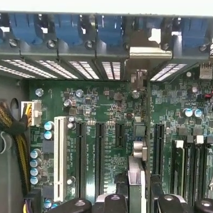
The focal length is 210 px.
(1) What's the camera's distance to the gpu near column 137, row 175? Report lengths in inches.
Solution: 5.3 in.
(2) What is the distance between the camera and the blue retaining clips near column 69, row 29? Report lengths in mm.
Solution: 103 mm.
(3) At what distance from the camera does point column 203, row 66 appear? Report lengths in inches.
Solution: 7.9 in.
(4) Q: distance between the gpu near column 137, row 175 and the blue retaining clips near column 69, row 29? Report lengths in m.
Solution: 0.094 m.
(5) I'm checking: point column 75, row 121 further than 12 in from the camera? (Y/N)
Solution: N.
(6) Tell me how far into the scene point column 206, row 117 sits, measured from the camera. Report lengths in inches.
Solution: 8.5 in.
